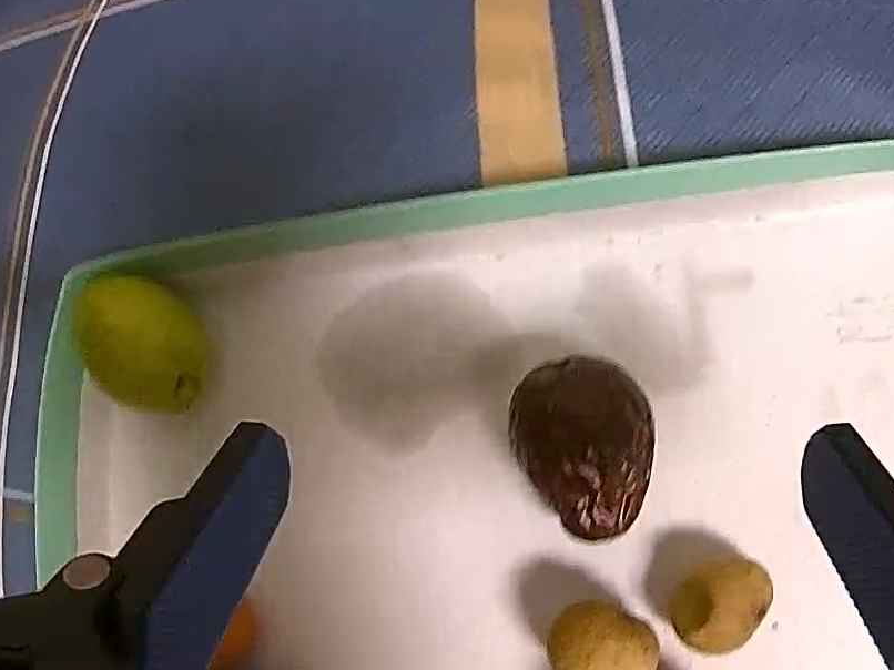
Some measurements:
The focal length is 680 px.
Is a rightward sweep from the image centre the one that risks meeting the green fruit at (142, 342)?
No.
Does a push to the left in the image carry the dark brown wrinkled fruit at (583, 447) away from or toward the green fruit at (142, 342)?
Toward.
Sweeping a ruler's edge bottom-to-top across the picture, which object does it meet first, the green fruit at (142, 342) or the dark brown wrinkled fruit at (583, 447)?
The dark brown wrinkled fruit.
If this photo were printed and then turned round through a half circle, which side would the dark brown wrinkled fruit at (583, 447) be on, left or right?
Left.
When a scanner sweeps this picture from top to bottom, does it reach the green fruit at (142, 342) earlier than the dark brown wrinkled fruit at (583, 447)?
Yes.
